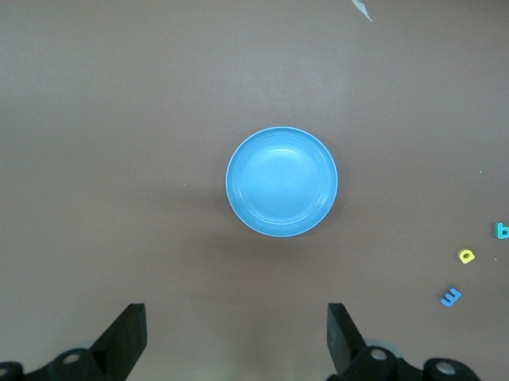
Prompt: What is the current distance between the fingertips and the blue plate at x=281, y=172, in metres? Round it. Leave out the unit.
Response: 0.41

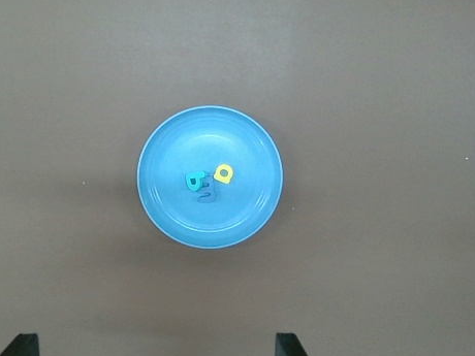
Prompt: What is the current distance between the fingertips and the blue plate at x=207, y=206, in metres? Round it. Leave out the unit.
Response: 0.41

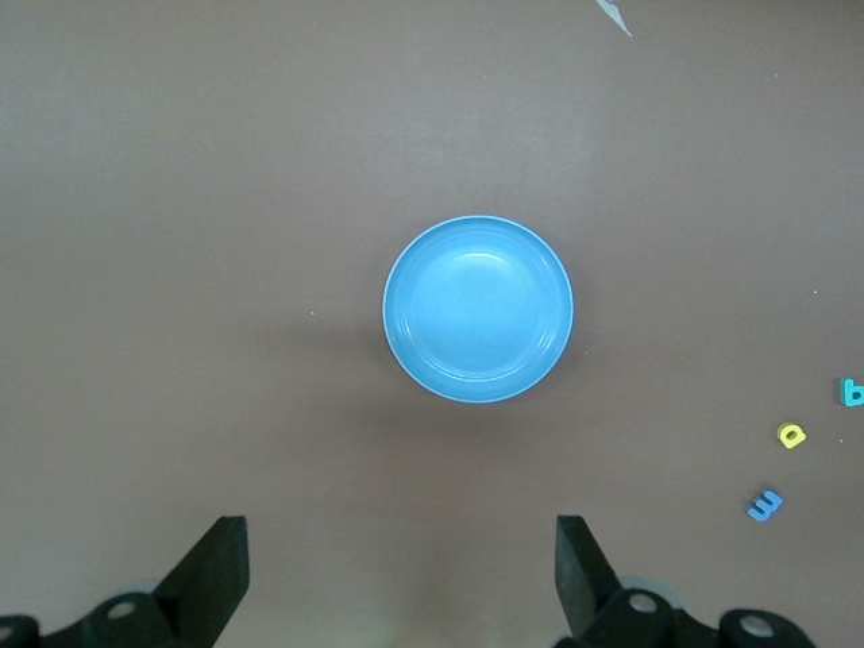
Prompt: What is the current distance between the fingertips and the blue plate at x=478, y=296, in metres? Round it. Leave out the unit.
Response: 0.41

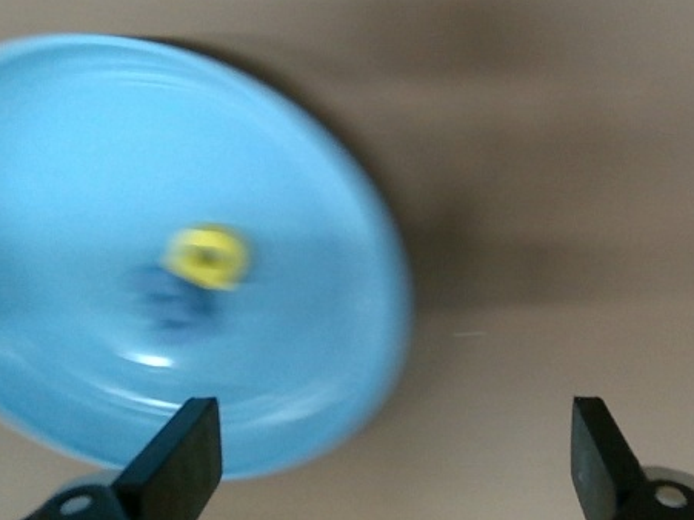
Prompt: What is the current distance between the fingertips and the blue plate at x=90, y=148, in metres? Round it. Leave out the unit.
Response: 0.16

